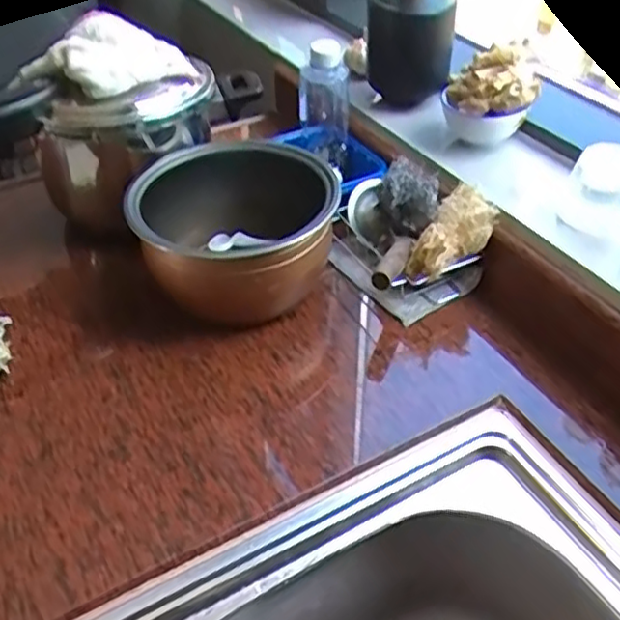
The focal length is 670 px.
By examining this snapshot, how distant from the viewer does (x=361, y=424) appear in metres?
0.577

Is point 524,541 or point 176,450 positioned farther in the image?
point 524,541

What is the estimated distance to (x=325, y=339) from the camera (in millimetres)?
660

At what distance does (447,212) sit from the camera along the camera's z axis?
65.2 cm

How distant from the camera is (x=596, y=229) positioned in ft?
2.098

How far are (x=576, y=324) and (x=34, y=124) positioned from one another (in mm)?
547

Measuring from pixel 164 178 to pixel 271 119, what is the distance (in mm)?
369

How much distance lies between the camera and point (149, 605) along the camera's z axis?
47.3cm

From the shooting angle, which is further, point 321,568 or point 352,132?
point 352,132

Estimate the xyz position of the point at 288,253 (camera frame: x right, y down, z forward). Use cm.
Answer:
(-2.0, -5.1, 60.7)

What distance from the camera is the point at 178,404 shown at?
1.963 ft

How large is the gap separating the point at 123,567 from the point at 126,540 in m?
0.021

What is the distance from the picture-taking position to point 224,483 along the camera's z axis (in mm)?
534

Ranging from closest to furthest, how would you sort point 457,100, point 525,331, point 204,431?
point 204,431
point 525,331
point 457,100

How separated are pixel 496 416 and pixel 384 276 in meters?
0.156

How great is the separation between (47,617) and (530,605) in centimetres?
42.6

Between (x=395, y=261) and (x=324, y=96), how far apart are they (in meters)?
0.254

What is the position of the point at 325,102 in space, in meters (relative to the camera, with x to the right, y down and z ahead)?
(0.018, -0.239, 0.776)

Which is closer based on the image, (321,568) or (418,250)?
(321,568)

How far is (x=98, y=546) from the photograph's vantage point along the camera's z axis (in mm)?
494

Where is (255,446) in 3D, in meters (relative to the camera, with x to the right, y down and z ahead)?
(-0.045, 0.114, 0.558)

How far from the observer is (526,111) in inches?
27.86

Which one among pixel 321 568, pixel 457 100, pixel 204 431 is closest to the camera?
pixel 321 568
